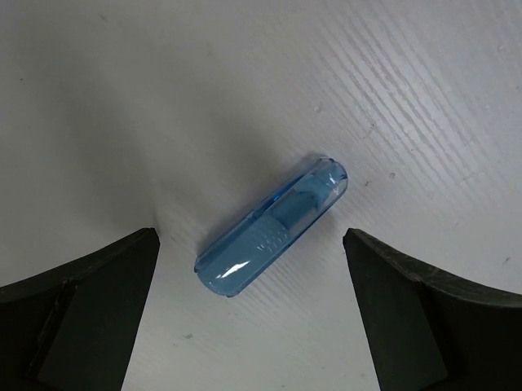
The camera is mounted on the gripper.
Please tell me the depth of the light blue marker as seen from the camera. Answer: Roughly 14.4 centimetres.
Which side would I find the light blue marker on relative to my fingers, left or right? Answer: Right.
